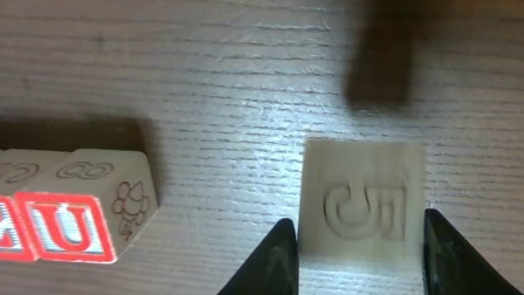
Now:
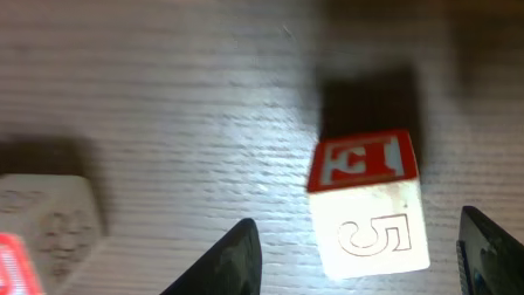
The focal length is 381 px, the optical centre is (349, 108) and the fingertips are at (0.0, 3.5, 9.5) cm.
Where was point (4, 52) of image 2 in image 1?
[84, 42]
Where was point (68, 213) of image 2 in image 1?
[133, 183]
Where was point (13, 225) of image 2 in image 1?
[92, 189]
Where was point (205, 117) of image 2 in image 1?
[252, 102]
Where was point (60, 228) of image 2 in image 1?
[127, 195]
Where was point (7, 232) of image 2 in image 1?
[88, 195]
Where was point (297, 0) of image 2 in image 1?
[336, 0]
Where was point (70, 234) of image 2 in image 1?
[134, 201]
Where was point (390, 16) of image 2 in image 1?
[416, 15]
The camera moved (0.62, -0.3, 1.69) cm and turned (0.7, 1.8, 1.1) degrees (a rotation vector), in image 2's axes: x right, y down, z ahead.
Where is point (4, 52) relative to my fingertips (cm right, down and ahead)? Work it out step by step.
In image 1: (84, 42)
Lens distortion: small
Without the rotation = (84, 42) rotated by (-0.7, -1.8, -1.1) degrees = (65, 51)
Disparity in x = 65 - 4 = 61 px
Pixels from centre = 65 - 349 = -284 px
Depth = (focal length * move right - pixels from centre * move ahead) / disparity = (381 * 0.62 - (-284) * 1.69) / 61 = (236.22 - (-479.96)) / 61 = 716.18 / 61 = 11.7 cm
Right of the camera: about -10.8 cm
Down from the camera: about -1.7 cm
Offset = (right, down, depth) - fingertips = (-10.8, -1.7, 11.7) - (0.0, 3.5, 9.5) = (-10.8, -5.2, 2.2) cm
Would the fingertips close on that exact spot? no
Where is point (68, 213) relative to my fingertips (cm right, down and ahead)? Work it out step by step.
In image 1: (133, 183)
Lens distortion: small
Without the rotation = (133, 183) rotated by (-0.7, -1.8, -1.1) degrees = (118, 194)
Disparity in x = 118 - 68 = 50 px
Pixels from centre = 118 - 349 = -231 px
Depth = (focal length * move right - pixels from centre * move ahead) / disparity = (381 * 0.62 - (-231) * 1.69) / 50 = (236.22 - (-390.39)) / 50 = 626.61 / 50 = 12.5 cm
Right of the camera: about -9.4 cm
Down from the camera: about 3.5 cm
Offset = (right, down, depth) - fingertips = (-9.4, 3.5, 12.5) - (0.0, 3.5, 9.5) = (-9.4, 0.0, 3.0) cm
Would the fingertips close on that exact spot? no
